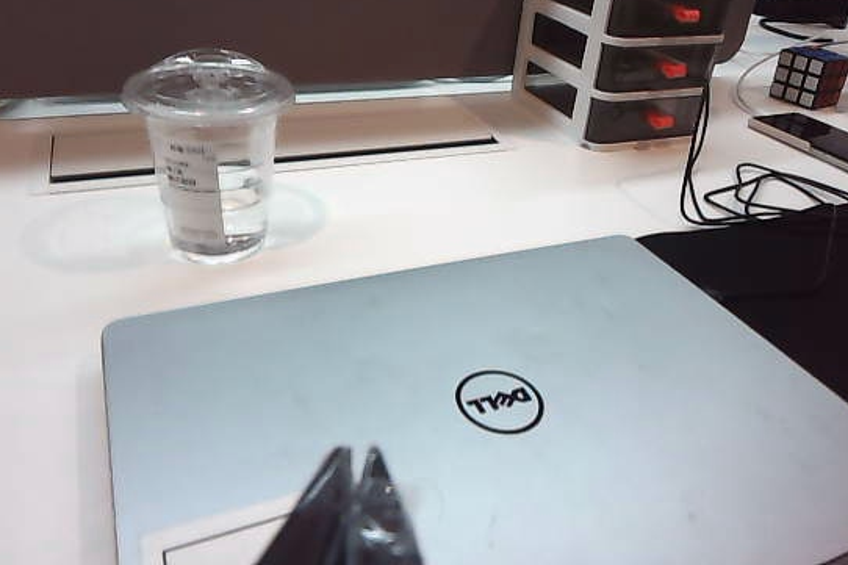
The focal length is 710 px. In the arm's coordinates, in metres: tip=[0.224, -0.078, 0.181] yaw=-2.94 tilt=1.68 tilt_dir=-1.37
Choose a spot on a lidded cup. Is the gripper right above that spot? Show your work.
Lidded cup: pixel (210, 158)
Going straight down, the gripper lands: below the picture
Offset right in the picture ~ -0.109 m
Offset up in the picture ~ 0.304 m
Picture right, in the arm's axes = (cos(yaw), sin(yaw)) = (cos(-2.94), sin(-2.94)) = (-0.980, -0.200)
Picture up, in the arm's axes = (-sin(yaw), cos(yaw)) = (0.200, -0.980)
Move = offset right * picture right + offset up * picture up = -0.109 * (-0.980, -0.200) + 0.304 * (0.200, -0.980) = (0.168, -0.276) m
Target = tip + move = (0.224, -0.078) + (0.168, -0.276) = (0.392, -0.354) m
Distance to move = sqrt(0.168**2 + (-0.276)**2) = 0.323 m
Lined up (within 0.02 m)? 0.323 >= 0.02, so no
